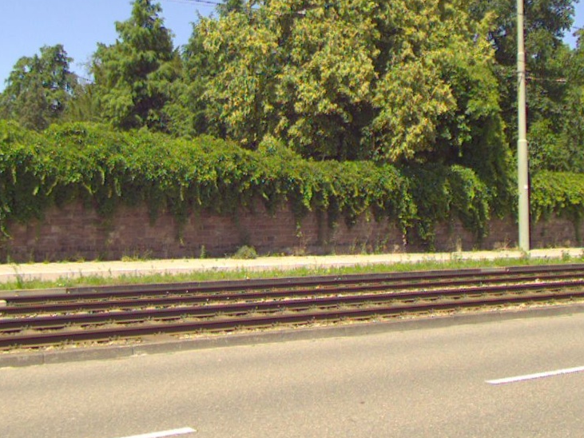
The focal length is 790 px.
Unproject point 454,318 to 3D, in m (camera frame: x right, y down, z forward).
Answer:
(2.21, 1.32, 11.19)

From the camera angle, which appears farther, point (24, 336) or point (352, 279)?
point (352, 279)

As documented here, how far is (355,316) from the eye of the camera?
10544 mm

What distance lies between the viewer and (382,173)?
27297mm

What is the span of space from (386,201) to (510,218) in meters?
6.86

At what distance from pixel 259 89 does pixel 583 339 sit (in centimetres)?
2167

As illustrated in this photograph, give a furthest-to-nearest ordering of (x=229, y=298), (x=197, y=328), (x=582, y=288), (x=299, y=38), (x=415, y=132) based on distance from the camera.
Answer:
1. (x=299, y=38)
2. (x=415, y=132)
3. (x=582, y=288)
4. (x=229, y=298)
5. (x=197, y=328)

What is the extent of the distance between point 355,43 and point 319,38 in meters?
1.42

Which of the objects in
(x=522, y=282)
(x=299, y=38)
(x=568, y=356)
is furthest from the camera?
(x=299, y=38)

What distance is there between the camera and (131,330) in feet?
31.7

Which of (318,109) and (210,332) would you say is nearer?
(210,332)

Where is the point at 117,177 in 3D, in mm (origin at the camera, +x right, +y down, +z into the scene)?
(-4757, -1084, 21050)

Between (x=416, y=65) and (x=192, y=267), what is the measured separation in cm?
1330

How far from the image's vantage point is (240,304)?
12710 millimetres

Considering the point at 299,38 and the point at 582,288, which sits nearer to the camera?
the point at 582,288

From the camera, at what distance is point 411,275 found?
17.5 meters

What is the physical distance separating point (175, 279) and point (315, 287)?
3.00m

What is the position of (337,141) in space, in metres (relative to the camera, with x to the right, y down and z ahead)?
(1.66, -2.79, 29.70)

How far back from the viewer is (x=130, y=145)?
21512 millimetres

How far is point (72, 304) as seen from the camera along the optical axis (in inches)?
494

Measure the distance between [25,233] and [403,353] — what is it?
1423 cm

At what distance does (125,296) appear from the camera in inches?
520

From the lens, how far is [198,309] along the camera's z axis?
40.0 feet
